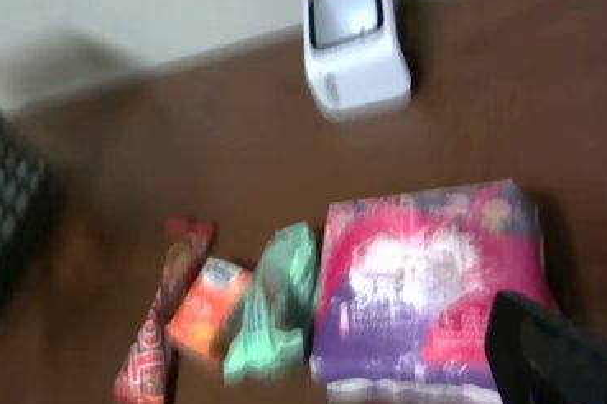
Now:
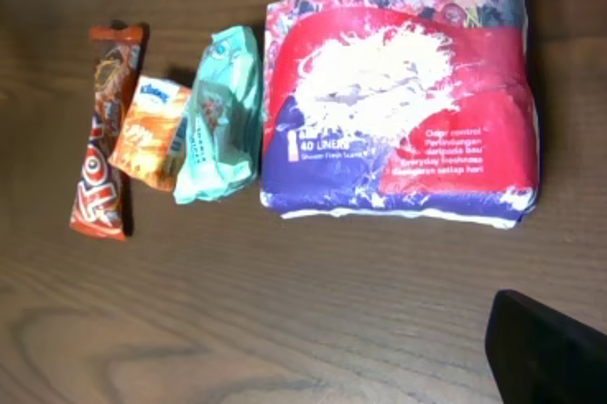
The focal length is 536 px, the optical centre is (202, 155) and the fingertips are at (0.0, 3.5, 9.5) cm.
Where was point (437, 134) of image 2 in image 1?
[472, 310]
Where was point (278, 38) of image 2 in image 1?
[337, 229]
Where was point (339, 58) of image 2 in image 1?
[388, 246]
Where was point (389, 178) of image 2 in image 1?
[430, 345]
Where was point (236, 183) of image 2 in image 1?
[286, 352]
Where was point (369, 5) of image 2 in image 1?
[413, 209]
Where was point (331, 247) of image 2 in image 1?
out of view
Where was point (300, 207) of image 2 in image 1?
[347, 375]
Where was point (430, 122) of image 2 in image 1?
[465, 299]
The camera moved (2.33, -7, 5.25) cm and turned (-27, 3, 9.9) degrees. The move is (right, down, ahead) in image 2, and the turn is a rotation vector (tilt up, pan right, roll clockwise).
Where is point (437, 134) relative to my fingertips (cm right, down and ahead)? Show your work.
Same point in image 1: (472, 310)
Lens distortion: small
Corrected for the turn = (472, 310) rotated by (27, -3, -9.9) degrees = (437, 7)
Shift in y = 7 − 134 = -127 px
Pixels from centre = 7 − 155 = -148 px
Depth = (focal length × move down − pixels from centre × move ahead) / shift = (536 × (-7) − (-148) × 5.25) / (-127) = (-3752 − (-777)) / (-127) = -2975 / (-127) = 23.4 cm
Right of the camera = (x − centre x) × depth / focal length = (437 − 202) × 23.4 / 536 = 10.3 cm
Down from the camera = (y − centre y) × depth / focal length = (134 − 155) × 23.4 / 536 = -0.9 cm
From the fingertips = (right, down, depth) − fingertips = (10.3, -0.9, 23.4) − (0.0, 3.5, 9.5) = (10.3, -4.4, 13.9) cm
Would the fingertips close on that exact spot? no
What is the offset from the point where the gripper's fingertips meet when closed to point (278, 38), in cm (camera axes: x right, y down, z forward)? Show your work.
Same point in image 1: (337, 229)
Lens distortion: small
Corrected for the turn = (337, 229) rotated by (27, -3, -9.9) degrees = (302, -53)
Shift in y = -53 − 38 = -91 px
Pixels from centre = -53 − 155 = -208 px
Depth = (focal length × move down − pixels from centre × move ahead) / shift = (536 × (-7) − (-208) × 5.25) / (-91) = (-3752 − (-1092)) / (-91) = -2660 / (-91) = 29.2 cm
Right of the camera = (x − centre x) × depth / focal length = (278 − 202) × 29.2 / 536 = 4.1 cm
Down from the camera = (y − centre y) × depth / focal length = (38 − 155) × 29.2 / 536 = -6.4 cm
From the fingertips = (right, down, depth) − fingertips = (4.1, -6.4, 29.2) − (0.0, 3.5, 9.5) = (4.1, -9.9, 19.7) cm
Would the fingertips close on that exact spot? no
